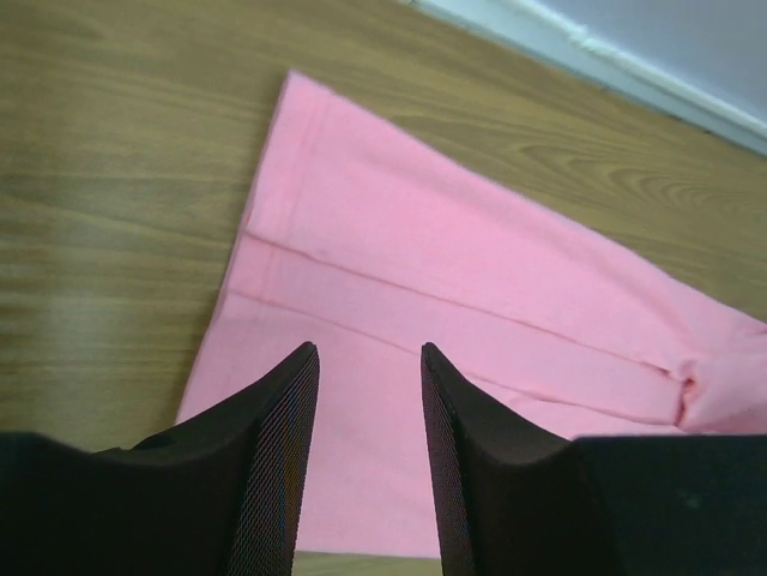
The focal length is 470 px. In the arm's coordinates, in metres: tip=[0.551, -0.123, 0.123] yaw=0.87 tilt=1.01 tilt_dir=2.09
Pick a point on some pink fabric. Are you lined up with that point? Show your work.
Pink fabric: at (479, 288)
Spot straight below the gripper: (280, 332)
Offset right in the image ≈ 0.128 m
Offset up in the image ≈ 0.023 m
Image right, in the arm's axes = (cos(yaw), sin(yaw)) = (cos(0.87), sin(0.87)) = (0.645, 0.764)
Image up, in the arm's axes = (-sin(yaw), cos(yaw)) = (-0.764, 0.645)
Move = offset right × image right + offset up × image up = 0.128 × (0.645, 0.764) + 0.023 × (-0.764, 0.645) = (0.065, 0.113) m
Goal = tip + move = (0.551, -0.123) + (0.065, 0.113) = (0.616, -0.010) m
Length of the move = √(0.065² + 0.113²) = 0.130 m
Lined up (within 0.02 m)? 0.130 ≥ 0.02, so no
